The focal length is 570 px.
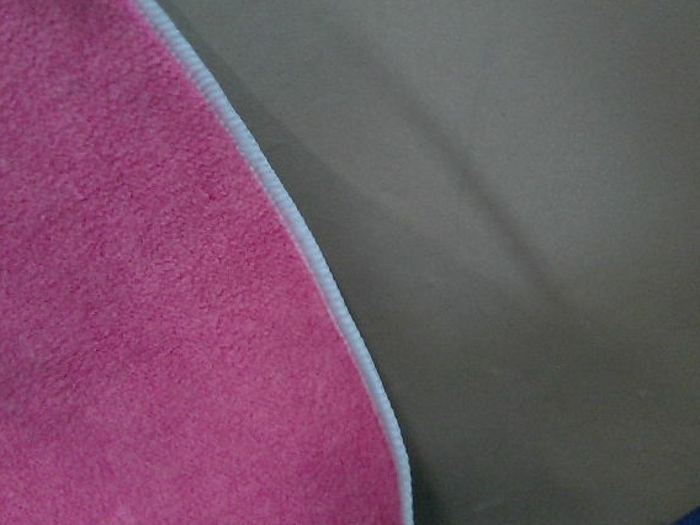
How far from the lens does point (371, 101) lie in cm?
19.1

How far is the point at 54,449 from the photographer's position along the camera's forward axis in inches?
7.86

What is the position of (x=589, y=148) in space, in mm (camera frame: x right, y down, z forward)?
(82, -39, 195)

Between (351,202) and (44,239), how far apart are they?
4.07 inches

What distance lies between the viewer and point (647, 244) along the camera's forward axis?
0.202 metres

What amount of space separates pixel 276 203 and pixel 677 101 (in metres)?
0.140

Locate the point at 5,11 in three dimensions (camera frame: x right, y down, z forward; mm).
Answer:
(-110, -80, 181)

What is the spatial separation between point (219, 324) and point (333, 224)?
0.052 meters

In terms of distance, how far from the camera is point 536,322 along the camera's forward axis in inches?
8.18

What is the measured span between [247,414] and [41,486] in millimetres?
77

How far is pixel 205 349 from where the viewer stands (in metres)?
0.195

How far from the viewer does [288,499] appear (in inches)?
7.84

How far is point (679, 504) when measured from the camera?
0.732 ft

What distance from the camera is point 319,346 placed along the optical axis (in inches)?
7.77

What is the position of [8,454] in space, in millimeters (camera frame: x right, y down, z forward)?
(-119, 67, 199)

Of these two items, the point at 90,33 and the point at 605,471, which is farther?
the point at 605,471

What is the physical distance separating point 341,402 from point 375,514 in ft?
0.130

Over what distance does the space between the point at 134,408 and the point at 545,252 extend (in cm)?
15.4

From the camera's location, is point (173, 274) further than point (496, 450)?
No

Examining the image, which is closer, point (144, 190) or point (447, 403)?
point (144, 190)

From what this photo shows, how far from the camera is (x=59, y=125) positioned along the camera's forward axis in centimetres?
18.6
